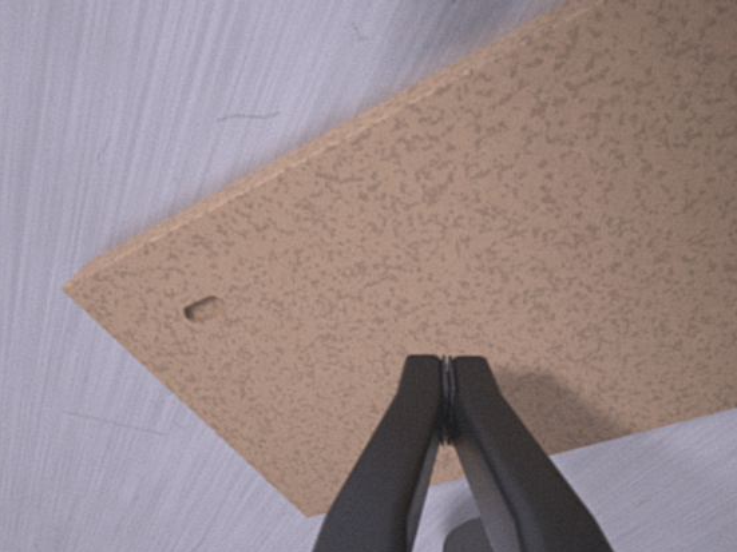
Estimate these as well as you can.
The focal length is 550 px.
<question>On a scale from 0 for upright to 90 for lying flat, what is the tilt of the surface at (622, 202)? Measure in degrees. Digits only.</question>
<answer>90</answer>
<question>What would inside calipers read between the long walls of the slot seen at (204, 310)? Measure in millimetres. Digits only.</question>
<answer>8</answer>
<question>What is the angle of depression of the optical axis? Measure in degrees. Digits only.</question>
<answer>56</answer>
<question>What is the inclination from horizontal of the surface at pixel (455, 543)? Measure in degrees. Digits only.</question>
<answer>90</answer>
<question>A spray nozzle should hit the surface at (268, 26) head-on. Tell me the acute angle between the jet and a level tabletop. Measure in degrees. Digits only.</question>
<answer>90</answer>
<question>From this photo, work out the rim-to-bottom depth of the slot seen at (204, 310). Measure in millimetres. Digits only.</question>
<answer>3</answer>
